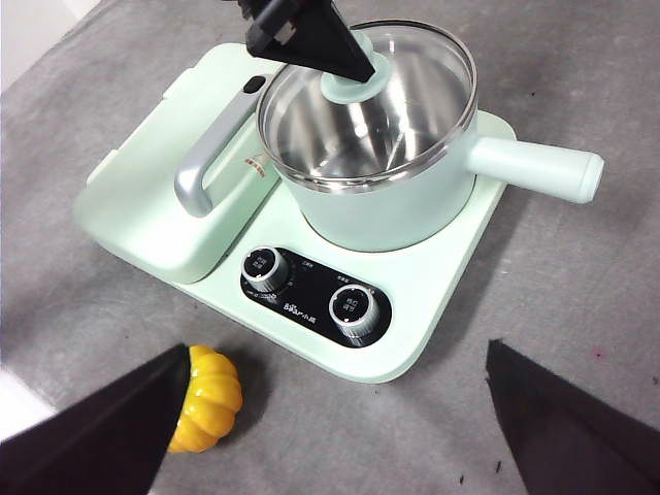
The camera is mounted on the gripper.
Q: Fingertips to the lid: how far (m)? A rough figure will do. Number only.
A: 0.26
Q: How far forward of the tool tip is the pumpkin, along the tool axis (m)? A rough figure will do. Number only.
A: 0.18
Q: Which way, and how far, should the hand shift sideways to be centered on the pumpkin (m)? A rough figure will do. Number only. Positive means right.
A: -0.10
